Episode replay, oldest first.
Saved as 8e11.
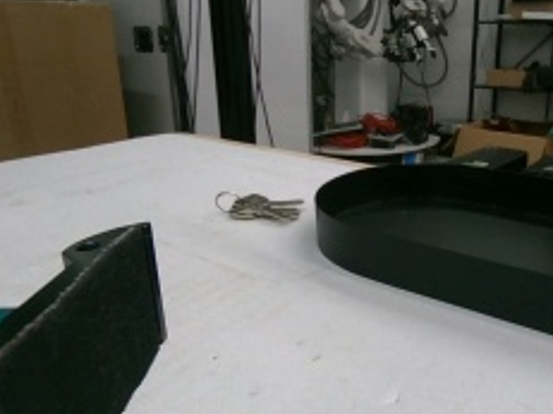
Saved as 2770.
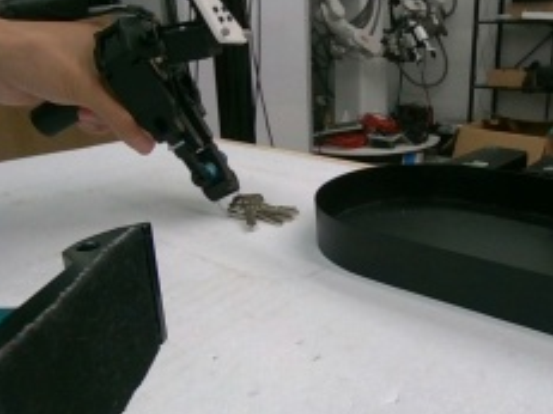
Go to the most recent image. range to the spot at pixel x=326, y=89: 121.9 inches
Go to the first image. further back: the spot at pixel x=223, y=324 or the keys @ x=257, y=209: the keys @ x=257, y=209
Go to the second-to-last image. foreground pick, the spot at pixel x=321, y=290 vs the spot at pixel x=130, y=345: the spot at pixel x=130, y=345
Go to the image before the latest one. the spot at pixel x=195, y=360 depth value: 9.2 inches
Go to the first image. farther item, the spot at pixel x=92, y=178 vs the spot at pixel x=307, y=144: the spot at pixel x=307, y=144
